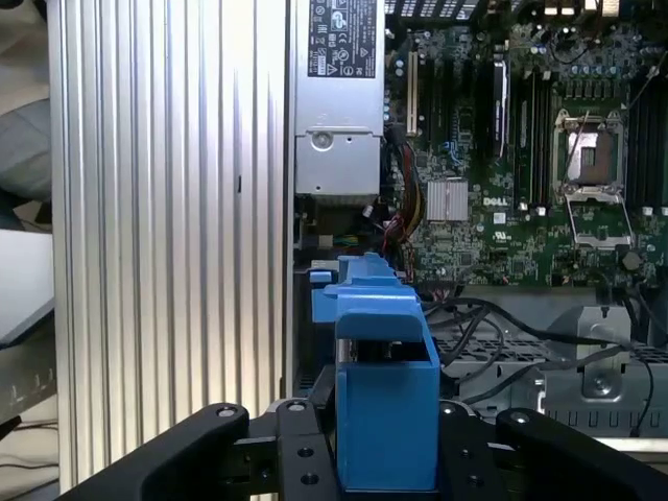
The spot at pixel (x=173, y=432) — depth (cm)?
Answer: 9.9 centimeters.
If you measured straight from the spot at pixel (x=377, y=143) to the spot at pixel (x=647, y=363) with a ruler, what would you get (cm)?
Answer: 32.4 centimeters.
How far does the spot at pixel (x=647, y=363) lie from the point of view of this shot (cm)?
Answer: 37.7 centimeters.
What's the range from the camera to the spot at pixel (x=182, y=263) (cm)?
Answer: 47.1 centimeters.
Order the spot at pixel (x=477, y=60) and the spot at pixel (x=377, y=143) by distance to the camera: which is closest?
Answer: The spot at pixel (x=377, y=143).
